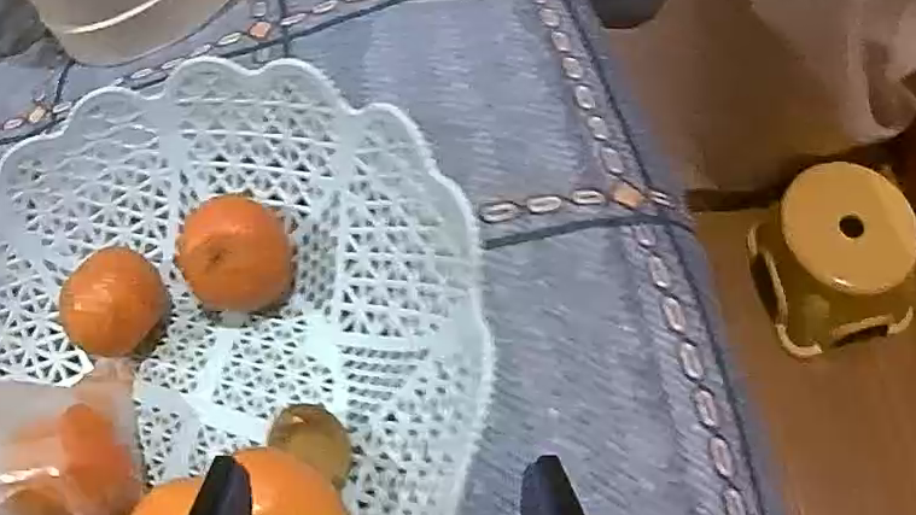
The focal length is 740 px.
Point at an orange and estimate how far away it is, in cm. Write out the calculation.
Pixel: (237, 255)
Edges: (175, 253), (291, 253)
Size in pixels = 291 - 175 = 116 px
Real size ≈ 3.9 cm
Depth = focal length * real size / size in pixels = 740 * 3.9 / 116 = 24.9 cm
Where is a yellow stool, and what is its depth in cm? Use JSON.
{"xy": [833, 259], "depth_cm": 78.1}
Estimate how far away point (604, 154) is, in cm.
26.2
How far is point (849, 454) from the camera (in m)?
0.78
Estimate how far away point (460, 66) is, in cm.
28.9
